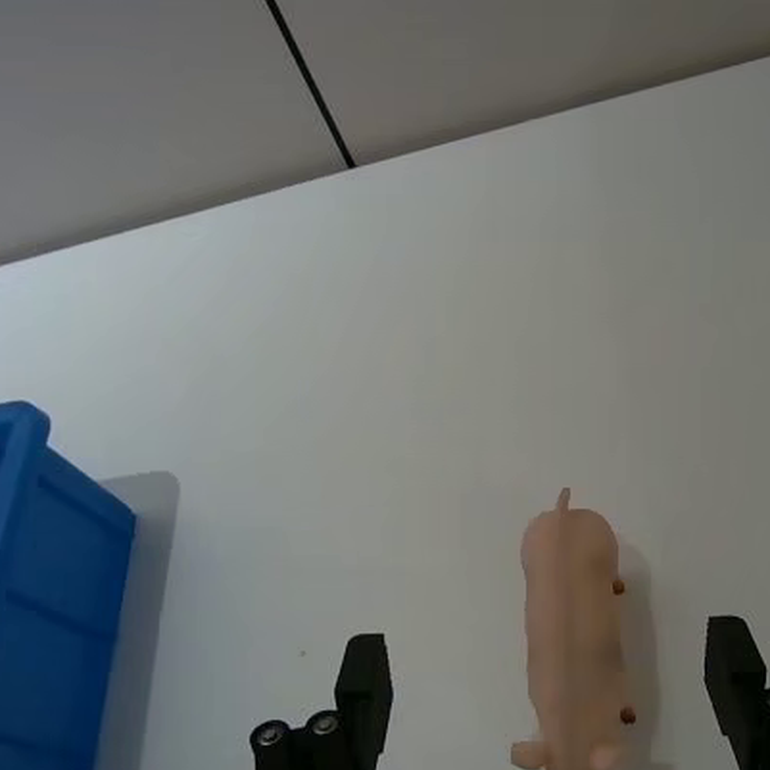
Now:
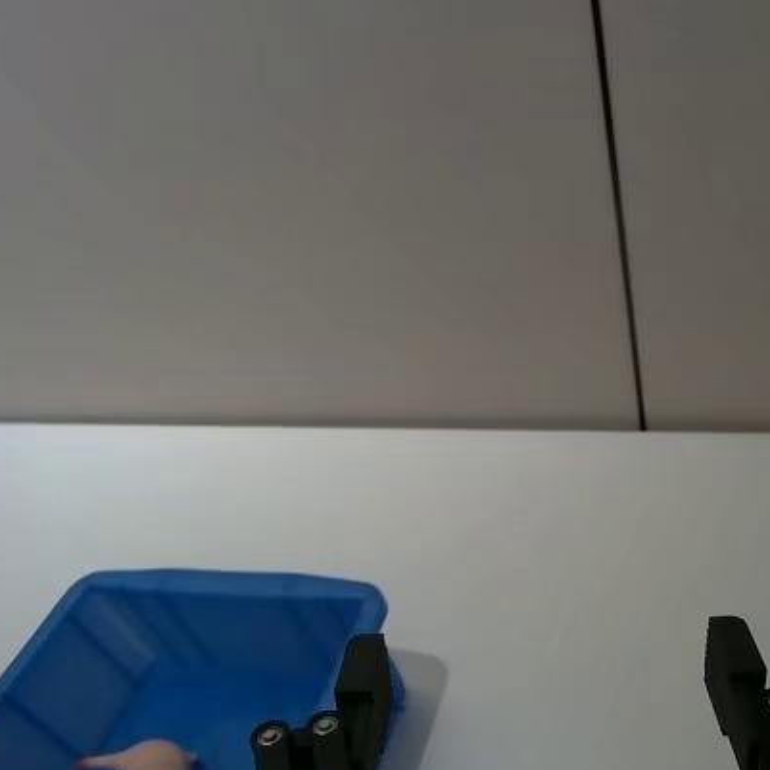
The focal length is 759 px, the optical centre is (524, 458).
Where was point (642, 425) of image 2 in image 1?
[349, 162]
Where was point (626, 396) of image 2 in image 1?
[320, 131]
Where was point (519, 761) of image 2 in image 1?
[272, 545]
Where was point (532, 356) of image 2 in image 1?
[191, 106]
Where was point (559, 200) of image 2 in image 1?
out of view
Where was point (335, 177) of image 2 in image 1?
out of view
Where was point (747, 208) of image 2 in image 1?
out of view
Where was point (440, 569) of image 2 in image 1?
[153, 381]
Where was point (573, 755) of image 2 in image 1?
[327, 520]
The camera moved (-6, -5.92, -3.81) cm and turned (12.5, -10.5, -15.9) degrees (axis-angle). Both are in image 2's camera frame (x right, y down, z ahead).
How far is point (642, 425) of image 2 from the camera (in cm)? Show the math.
Match in image 1: (349, 162)
Lens distortion: small
With the camera's turn undone = (349, 162) rotated by (-12.5, 10.5, 15.9) degrees = (555, 327)
Parallax in y = 327 - 425 = -98 px
Pixels from centre = 327 - 458 = -131 px
Depth = (focal length · move down - pixels from centre · move ahead) / parallax = (759 · (-5.92) - (-131) · (-3.81)) / (-98) = (-4493.28 - 499.11) / (-98) = -4992.39 / (-98) = 50.9 cm
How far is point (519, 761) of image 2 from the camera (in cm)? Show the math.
Match in image 1: (272, 545)
Lens distortion: small
With the camera's turn undone = (272, 545) rotated by (-12.5, 10.5, 15.9) degrees = (374, 655)
Parallax in x = 374 - 519 = -145 px
Pixels from centre = 374 - 524 = -150 px
Depth = (focal length · move right - pixels from centre · move ahead) / parallax = (759 · (-6) - (-150) · (-3.81)) / (-145) = (-4554 - 571.5) / (-145) = -5125.5 / (-145) = 35.3 cm
